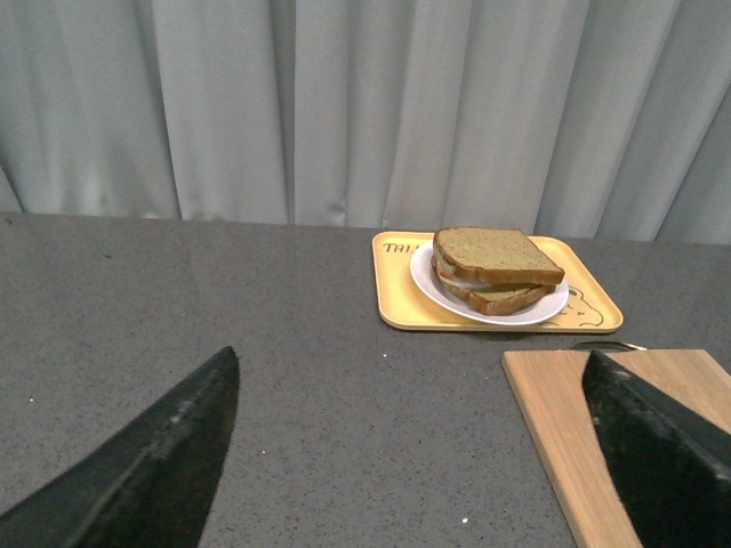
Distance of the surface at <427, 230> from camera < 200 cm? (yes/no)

Yes

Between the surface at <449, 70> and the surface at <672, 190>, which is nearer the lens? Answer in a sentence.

When the surface at <672, 190> and the surface at <449, 70> are compared by distance to the camera, the closer is the surface at <449, 70>.

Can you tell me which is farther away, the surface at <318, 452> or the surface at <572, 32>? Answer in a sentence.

Comparing how far the surface at <318, 452> and the surface at <572, 32> are from the camera, the farther is the surface at <572, 32>.

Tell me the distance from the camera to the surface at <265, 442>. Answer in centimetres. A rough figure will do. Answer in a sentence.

Along the camera's viewing axis, the surface at <265, 442> is 40 cm out.

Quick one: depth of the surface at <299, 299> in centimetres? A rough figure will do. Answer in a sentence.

Measured from the camera, the surface at <299, 299> is 58 cm away.

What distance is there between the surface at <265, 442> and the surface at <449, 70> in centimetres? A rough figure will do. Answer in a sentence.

A straight line from the surface at <265, 442> to the surface at <449, 70> would be 52 cm long.

